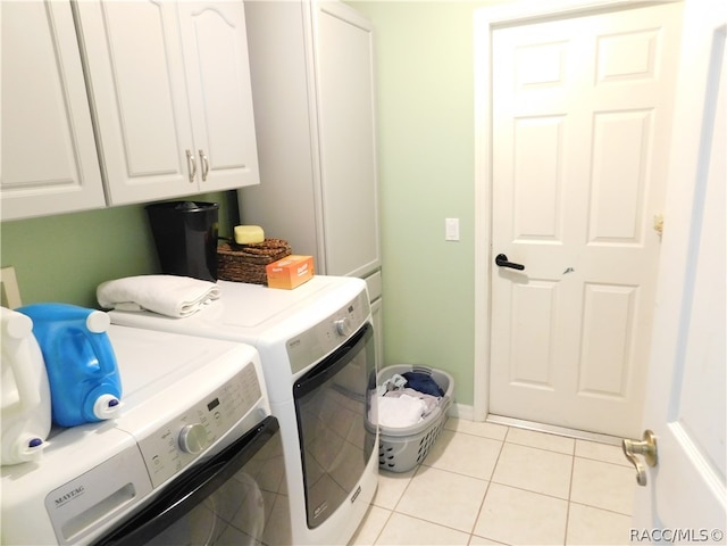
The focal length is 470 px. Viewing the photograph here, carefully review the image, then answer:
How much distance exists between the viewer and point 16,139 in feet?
3.53

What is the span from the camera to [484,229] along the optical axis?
2.28 metres

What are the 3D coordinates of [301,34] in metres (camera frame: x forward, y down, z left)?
(1.82, -0.92, 0.24)

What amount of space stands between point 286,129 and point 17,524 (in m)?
1.58

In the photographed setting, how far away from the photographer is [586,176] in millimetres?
2096

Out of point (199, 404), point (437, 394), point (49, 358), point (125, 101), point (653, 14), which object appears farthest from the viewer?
point (437, 394)

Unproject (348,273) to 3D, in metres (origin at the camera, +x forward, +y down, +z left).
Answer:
(2.16, 0.00, 0.07)

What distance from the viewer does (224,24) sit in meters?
1.67

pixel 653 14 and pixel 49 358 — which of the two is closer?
pixel 49 358

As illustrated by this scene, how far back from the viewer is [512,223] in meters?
2.29

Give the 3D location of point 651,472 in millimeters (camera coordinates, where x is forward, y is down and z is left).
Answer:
(885, 374, -540)

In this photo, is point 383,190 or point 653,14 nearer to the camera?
point 653,14

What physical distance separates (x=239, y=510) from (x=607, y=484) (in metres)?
1.68

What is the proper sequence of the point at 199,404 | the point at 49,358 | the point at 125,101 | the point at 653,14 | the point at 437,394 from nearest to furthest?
the point at 49,358 < the point at 199,404 < the point at 125,101 < the point at 653,14 < the point at 437,394

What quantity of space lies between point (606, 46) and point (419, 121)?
2.72 feet

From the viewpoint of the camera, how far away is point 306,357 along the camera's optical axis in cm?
134

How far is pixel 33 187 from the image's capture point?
3.69 ft

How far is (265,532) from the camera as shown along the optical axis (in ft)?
4.03

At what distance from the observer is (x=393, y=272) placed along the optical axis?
2.54 meters

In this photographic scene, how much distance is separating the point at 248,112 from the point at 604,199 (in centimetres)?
157

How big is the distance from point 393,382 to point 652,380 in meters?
1.66

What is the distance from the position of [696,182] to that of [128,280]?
1504 millimetres
